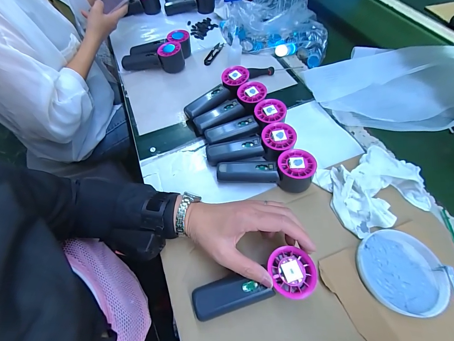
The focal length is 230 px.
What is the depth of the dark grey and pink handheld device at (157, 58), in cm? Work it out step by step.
Edges: (122, 58), (184, 58)
Real size ≈ 15.6 cm
Size in the image = 184 - 122 = 62 px
Distance from the camera = focal length × real size / size in the image = 230 × 15.6 / 62 = 57.9 cm
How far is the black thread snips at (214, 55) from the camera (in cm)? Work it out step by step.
Edges: (222, 43), (204, 65)
Real size ≈ 7.4 cm
Size in the image = √((222 - 204)² + (65 - 43)²) = 28 px
Distance from the camera = focal length × real size / size in the image = 230 × 7.4 / 28 = 60.8 cm
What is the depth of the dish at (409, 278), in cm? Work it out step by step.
Edges: (359, 273), (446, 273)
Real size ≈ 12.0 cm
Size in the image = 446 - 359 = 87 px
Distance from the camera = focal length × real size / size in the image = 230 × 12.0 / 87 = 31.7 cm
